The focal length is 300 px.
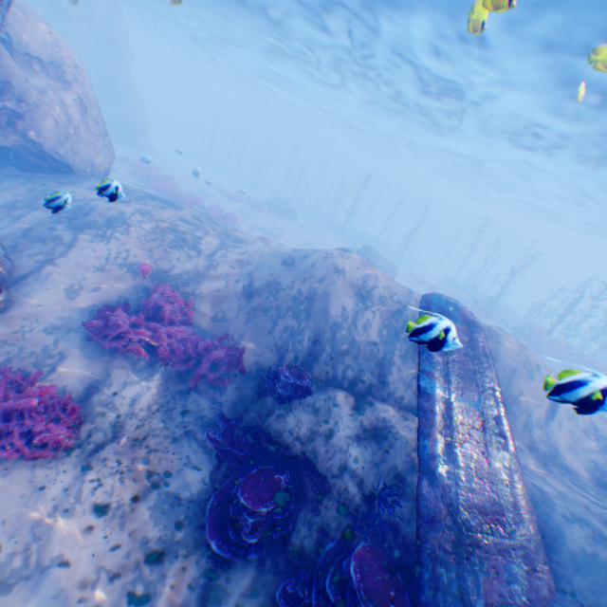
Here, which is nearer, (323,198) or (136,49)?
(323,198)

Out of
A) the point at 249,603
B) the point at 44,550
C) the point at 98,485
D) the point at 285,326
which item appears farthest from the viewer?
the point at 285,326

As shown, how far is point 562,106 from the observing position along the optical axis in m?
14.9

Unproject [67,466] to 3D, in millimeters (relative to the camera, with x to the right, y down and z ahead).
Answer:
(-3795, 2619, 4887)

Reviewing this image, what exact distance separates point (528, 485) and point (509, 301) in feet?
180

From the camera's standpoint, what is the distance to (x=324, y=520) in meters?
5.37

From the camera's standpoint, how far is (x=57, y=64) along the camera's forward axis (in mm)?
11703

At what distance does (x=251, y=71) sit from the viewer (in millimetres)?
35719

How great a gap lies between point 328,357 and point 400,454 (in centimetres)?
290

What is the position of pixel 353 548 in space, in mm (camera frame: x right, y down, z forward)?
(840, 4134, 5117)

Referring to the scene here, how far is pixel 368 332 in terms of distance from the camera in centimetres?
839

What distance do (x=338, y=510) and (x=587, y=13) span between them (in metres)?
15.7

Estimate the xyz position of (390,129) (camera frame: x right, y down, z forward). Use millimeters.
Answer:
(9543, -19138, 33375)

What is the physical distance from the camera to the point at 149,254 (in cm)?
859

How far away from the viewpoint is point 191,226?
10.9 m

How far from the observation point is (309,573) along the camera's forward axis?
16.3 feet

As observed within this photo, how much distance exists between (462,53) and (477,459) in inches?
695

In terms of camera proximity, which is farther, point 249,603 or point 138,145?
point 138,145

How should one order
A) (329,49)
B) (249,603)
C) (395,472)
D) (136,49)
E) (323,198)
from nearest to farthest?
1. (249,603)
2. (395,472)
3. (329,49)
4. (323,198)
5. (136,49)

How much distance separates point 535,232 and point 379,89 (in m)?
55.9

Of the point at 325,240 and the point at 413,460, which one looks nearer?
the point at 413,460

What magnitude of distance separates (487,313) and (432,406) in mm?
30086

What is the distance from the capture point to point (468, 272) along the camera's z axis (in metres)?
70.4
